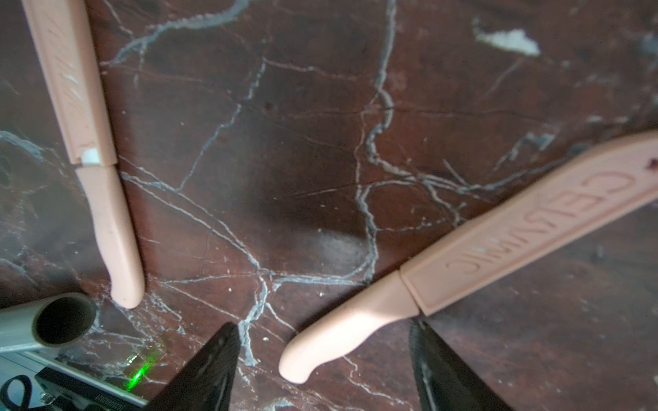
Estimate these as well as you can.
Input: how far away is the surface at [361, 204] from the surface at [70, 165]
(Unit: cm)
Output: Somewhere around 14.6 cm.
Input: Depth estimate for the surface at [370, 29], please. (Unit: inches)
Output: The surface at [370, 29] sits about 2.5 in away.
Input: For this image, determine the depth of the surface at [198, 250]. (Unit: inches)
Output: Estimated at 4.6 in.
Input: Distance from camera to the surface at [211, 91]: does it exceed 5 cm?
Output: yep
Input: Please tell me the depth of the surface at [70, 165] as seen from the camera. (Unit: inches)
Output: Depth: 4.6 in.
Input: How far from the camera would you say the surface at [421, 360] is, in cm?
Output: I'd estimate 8.6 cm.
